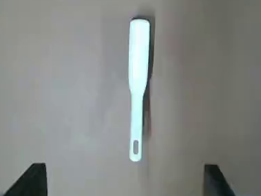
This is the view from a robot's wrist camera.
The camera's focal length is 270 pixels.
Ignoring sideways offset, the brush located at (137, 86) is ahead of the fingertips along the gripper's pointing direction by 38 centimetres.
